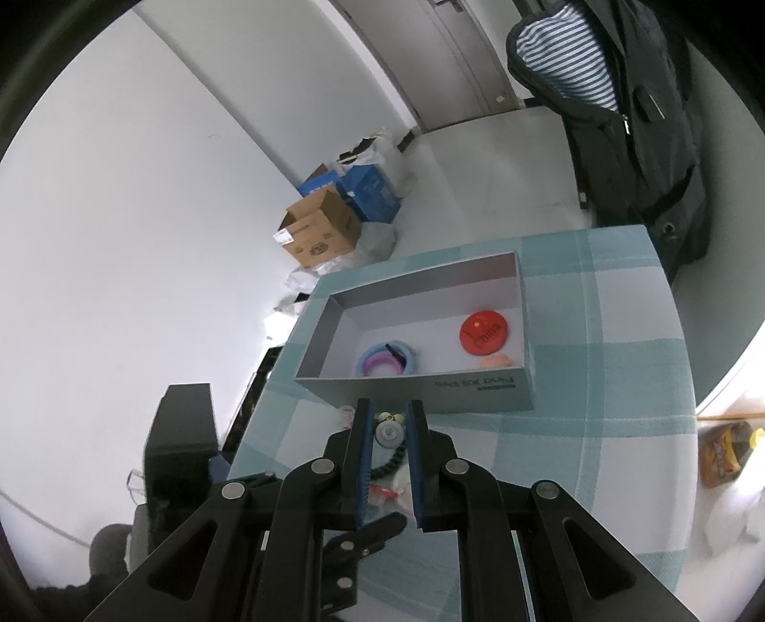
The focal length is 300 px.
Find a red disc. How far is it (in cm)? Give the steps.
Pixel: (484, 331)
Endpoints: (459, 332), (508, 332)
Apparent span = 508 − 459 = 49 px
Actual span ≈ 4.2 cm
Depth = focal length × actual span ÷ apparent span = 300 × 4.2 ÷ 49 = 25.7 cm
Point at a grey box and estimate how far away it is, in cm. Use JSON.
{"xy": [420, 309], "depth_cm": 27.3}
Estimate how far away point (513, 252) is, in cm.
19.5
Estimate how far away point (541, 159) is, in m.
1.08
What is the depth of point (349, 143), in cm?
149.5
